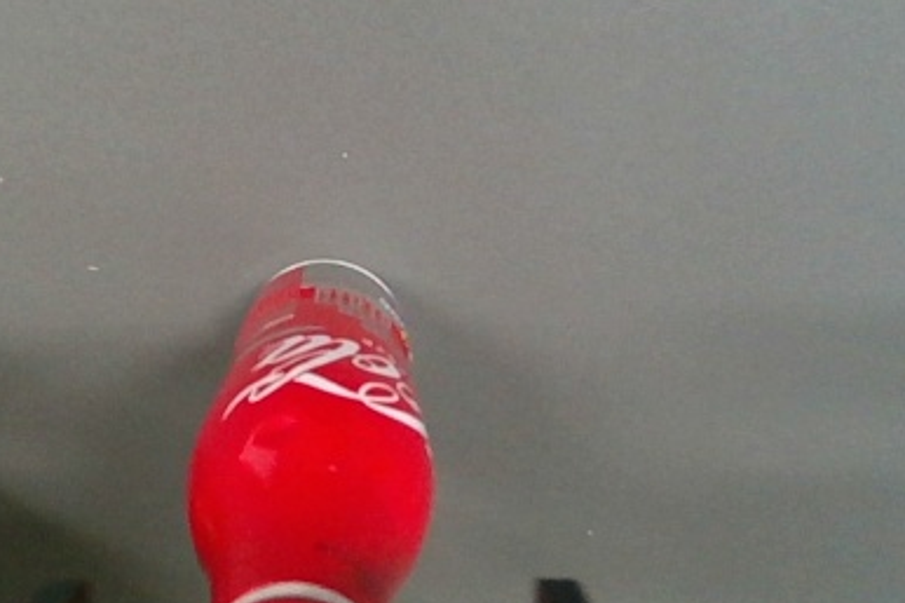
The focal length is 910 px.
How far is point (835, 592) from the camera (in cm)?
32.6
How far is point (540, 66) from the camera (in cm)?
27.5
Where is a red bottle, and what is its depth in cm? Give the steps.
Location: (312, 451)
Edge pixels: (198, 548), (416, 554)
Apparent size = √((416 - 198)² + (554 - 548)²) = 218 px
Real size ≈ 3.9 cm
Depth = focal length × real size / apparent size = 910 × 3.9 / 218 = 16.3 cm
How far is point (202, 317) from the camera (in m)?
0.291
